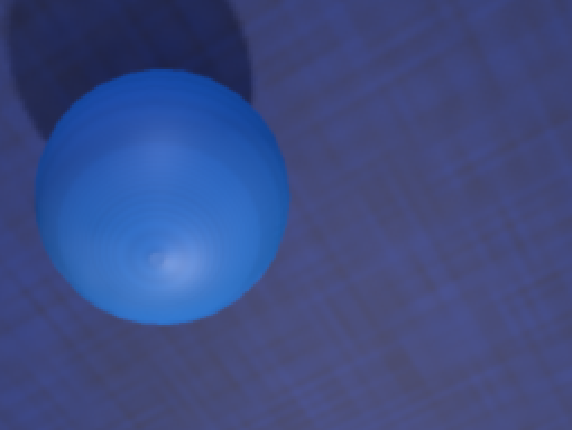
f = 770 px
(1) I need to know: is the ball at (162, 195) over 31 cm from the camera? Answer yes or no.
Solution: no
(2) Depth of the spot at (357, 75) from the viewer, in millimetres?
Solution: roughly 193 mm
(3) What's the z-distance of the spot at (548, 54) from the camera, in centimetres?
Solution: roughly 19.7 cm
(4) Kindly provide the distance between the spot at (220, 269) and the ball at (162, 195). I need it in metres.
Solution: roughly 0.020 m
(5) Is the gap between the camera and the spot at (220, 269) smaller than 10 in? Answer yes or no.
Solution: yes
